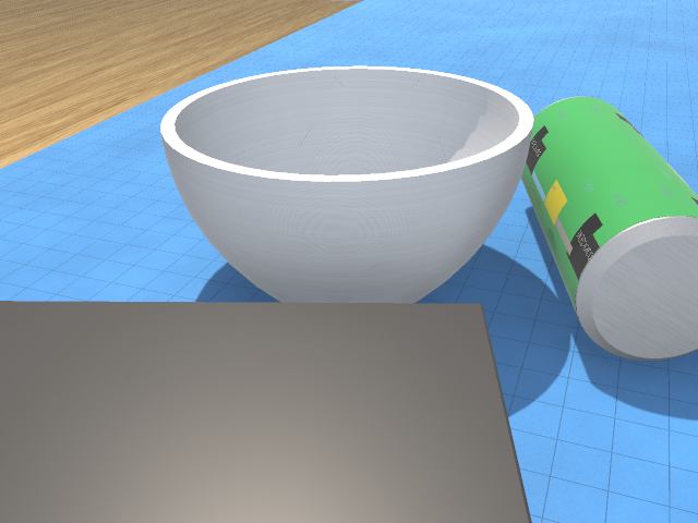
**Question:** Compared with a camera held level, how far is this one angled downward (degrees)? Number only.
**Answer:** 29

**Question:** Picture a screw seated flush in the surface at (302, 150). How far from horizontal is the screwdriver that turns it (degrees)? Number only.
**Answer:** 23

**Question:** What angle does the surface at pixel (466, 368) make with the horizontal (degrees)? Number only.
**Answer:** 0

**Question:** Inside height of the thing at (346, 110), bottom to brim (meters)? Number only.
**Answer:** 0.063

